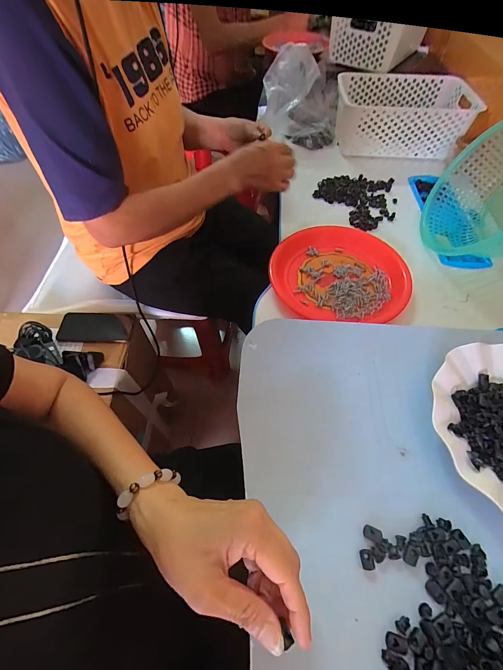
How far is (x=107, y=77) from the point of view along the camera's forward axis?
45.7 centimetres

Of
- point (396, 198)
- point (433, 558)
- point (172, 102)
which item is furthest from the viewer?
point (396, 198)

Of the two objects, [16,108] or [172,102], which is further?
[172,102]

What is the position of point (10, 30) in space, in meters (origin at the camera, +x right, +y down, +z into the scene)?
(-0.289, -0.367, 0.365)

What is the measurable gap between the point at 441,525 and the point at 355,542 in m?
0.082

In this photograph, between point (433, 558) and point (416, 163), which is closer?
point (433, 558)

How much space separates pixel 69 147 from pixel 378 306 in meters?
0.506

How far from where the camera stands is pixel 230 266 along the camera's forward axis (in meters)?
0.655

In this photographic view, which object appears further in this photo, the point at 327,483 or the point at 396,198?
the point at 396,198

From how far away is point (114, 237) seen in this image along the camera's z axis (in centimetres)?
50.8

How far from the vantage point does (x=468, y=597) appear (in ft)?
0.822

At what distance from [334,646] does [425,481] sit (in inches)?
6.21

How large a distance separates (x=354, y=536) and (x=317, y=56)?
98.7 centimetres

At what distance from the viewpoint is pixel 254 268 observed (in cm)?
67.3

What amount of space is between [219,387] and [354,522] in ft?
2.613

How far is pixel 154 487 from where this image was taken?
25.8 centimetres

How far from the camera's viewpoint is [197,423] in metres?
1.081

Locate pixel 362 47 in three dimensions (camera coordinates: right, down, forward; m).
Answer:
(0.247, -0.641, 0.675)

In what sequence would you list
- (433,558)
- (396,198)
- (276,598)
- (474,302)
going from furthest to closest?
1. (396,198)
2. (474,302)
3. (433,558)
4. (276,598)

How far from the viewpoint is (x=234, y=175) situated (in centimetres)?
49.3

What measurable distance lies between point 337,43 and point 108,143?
2.060ft

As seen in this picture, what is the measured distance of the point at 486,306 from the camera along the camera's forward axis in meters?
0.490

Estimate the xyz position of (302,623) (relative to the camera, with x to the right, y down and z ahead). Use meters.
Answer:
(0.034, 0.194, 0.204)
